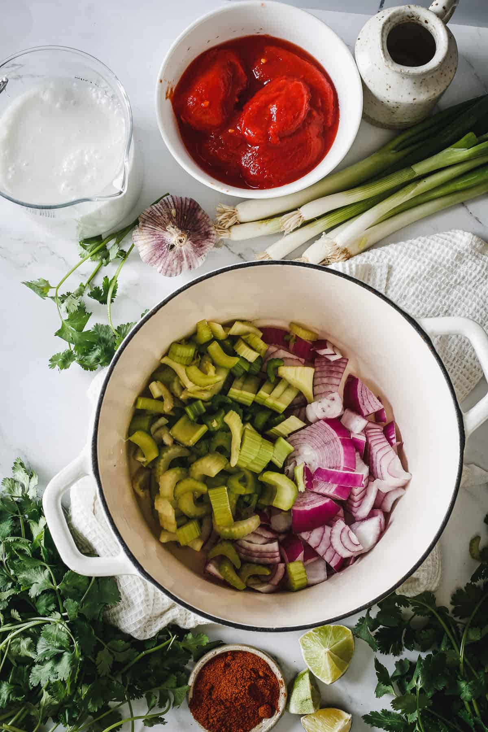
Looking from the camera, how much further away is the red tomato sauce at pixel (257, 111) than the pot handle at pixel (64, 530)?
(A) 6.7 centimeters
(B) 14.0 centimeters
(C) 4.6 centimeters
(D) 9.7 centimeters
Answer:
(D) 9.7 centimeters
Give me the direct distance from the cilantro sprig at pixel (76, 309) to the pot handle at pixel (64, 530).
(A) 6.9 centimeters
(B) 11.5 centimeters
(C) 19.3 centimeters
Answer:
(C) 19.3 centimeters
Let me know the depth of the lime wedge at pixel (327, 651).
(A) 36.3 centimeters
(B) 69.4 centimeters
Answer:
(B) 69.4 centimeters
From the camera, how far is the cilantro sprig at pixel (76, 309)?
(A) 325.9 centimeters
(B) 703.5 centimeters
(C) 151.0 centimeters
(D) 69.9 centimeters
Answer:
(D) 69.9 centimeters
From the red tomato sauce at pixel (257, 111), how far is the surface at (391, 201)?
(A) 25.5 centimeters
(B) 49.7 centimeters
(C) 96.6 centimeters
(D) 13.1 centimeters
Answer:
(D) 13.1 centimeters
At what distance from the camera does the surface at (391, 201) appear?
(A) 33.9 centimeters
(B) 71.9 centimeters
Answer:
(B) 71.9 centimeters
Looking at this photo, what's the depth of the surface at (248, 87)?
(A) 33.1 centimeters
(B) 69.9 centimeters
Answer:
(B) 69.9 centimeters
